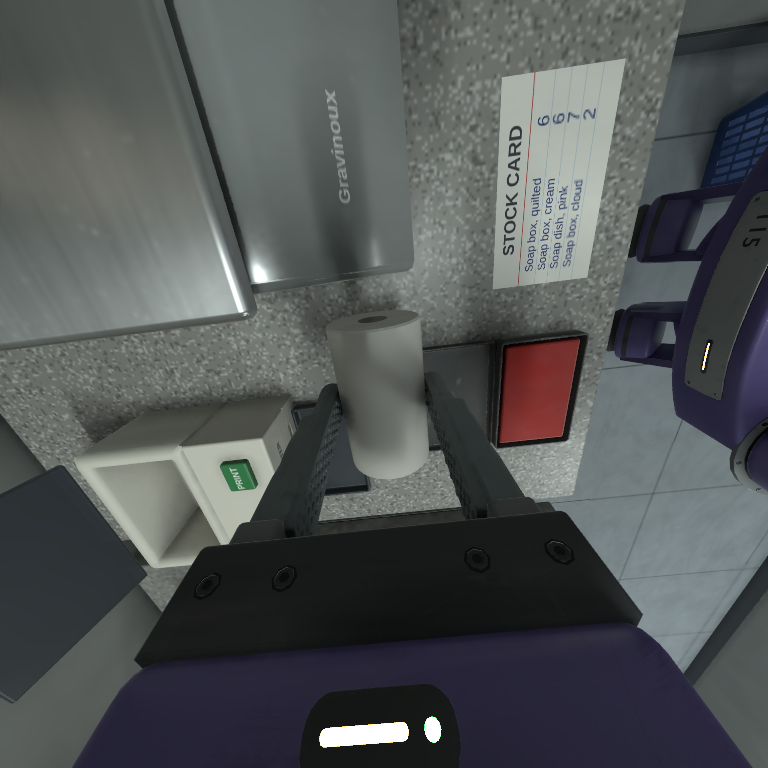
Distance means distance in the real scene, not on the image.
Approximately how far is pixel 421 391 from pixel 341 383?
0.04 metres

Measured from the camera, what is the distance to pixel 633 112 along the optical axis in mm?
178

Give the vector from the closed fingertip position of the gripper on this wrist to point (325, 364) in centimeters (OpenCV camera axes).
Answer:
(-5.3, -2.1, 7.8)

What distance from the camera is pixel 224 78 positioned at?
107mm

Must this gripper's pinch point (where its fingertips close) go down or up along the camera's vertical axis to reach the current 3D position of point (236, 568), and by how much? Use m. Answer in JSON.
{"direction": "down", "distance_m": 0.034}

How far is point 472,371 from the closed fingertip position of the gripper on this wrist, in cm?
11.6

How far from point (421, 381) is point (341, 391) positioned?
1.71 inches

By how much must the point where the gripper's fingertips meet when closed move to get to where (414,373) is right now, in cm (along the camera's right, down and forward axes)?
(1.6, -0.9, -3.1)

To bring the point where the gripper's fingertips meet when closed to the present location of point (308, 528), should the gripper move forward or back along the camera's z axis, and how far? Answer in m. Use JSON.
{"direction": "back", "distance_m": 0.085}

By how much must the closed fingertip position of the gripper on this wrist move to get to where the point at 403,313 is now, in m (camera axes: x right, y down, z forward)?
(0.011, -0.042, -0.021)

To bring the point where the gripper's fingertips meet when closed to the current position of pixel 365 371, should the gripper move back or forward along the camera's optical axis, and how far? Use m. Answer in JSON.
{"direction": "back", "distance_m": 0.039}

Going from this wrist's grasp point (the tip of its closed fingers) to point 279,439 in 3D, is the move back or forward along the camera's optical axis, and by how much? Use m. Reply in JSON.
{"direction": "forward", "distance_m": 0.051}

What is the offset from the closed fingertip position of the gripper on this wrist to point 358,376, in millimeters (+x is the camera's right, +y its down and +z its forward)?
(-12, -7, -37)

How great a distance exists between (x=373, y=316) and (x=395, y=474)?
90 millimetres

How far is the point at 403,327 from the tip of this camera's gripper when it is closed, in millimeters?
54

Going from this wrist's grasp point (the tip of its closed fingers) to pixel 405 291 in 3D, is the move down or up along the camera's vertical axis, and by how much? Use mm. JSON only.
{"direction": "up", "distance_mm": 79}

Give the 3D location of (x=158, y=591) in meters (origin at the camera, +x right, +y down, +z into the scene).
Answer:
(-0.318, 0.293, 0.381)

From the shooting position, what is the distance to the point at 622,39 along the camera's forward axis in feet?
0.54

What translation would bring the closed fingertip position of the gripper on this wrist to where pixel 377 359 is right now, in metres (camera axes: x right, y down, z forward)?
(-0.002, -0.015, -0.042)

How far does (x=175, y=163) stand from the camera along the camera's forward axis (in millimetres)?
101
